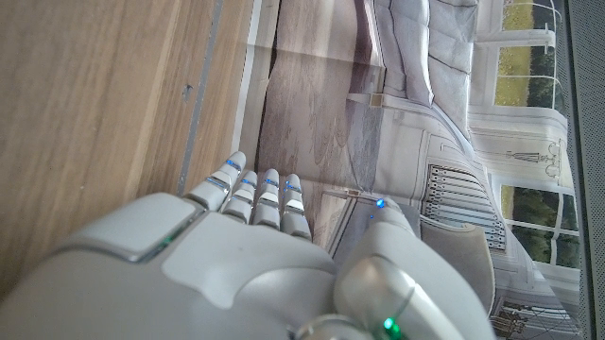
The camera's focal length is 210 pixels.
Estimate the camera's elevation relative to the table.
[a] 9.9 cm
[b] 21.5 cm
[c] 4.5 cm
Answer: [a]
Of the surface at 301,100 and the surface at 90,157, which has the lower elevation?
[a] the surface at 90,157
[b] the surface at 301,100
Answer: [a]
